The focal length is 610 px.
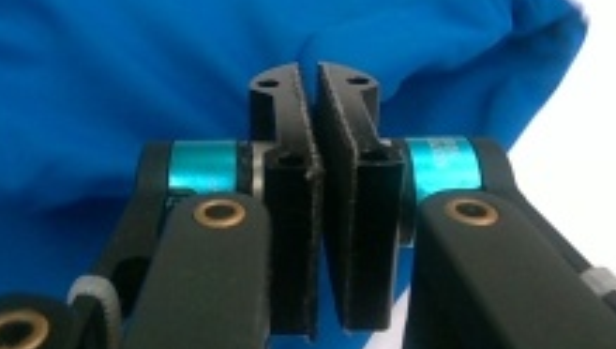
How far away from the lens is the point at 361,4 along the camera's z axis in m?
0.20

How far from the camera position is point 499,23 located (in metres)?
0.20

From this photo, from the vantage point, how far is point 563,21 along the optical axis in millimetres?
210

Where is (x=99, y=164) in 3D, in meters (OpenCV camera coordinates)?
(-0.058, -0.003, 0.167)

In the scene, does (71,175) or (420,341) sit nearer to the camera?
(420,341)

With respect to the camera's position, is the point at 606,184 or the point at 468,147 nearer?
the point at 468,147

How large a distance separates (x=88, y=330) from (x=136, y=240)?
0.02 metres

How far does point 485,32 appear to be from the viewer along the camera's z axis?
0.20 metres

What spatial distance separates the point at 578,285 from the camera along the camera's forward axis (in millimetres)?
64

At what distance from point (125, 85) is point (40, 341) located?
0.13 meters

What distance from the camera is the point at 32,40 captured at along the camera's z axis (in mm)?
179

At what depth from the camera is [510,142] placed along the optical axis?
19.7 centimetres

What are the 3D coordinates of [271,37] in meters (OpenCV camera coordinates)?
(-0.012, -0.043, 0.188)

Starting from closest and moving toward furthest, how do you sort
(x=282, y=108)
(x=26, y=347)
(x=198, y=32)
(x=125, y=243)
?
(x=26, y=347) → (x=125, y=243) → (x=282, y=108) → (x=198, y=32)

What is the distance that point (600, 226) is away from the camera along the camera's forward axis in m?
0.19

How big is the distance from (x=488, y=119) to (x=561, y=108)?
1.09 inches

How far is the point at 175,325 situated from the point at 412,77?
153mm

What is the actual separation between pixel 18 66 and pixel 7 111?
1.7 cm

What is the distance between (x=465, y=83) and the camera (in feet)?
0.66

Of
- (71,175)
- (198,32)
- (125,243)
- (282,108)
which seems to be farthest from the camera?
(198,32)

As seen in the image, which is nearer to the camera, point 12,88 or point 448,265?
point 448,265

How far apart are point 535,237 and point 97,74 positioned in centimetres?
14.3

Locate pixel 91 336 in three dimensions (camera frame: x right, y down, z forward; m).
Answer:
(-0.022, 0.016, 0.060)
